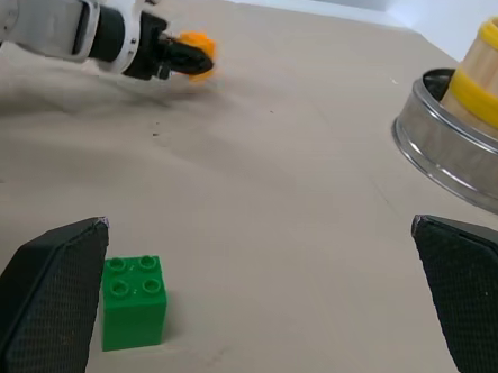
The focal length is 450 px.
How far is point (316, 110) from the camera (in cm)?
50.7
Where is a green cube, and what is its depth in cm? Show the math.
Pixel: (133, 287)
Edges: (133, 257), (134, 346)
Size in pixels = √((134 - 133)² + (346 - 257)²) = 89 px
Physical size ≈ 4.6 cm
Depth = focal length · physical size / size in pixels = 450 · 4.6 / 89 = 23.3 cm
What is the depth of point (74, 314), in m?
0.079
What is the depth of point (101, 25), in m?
0.372
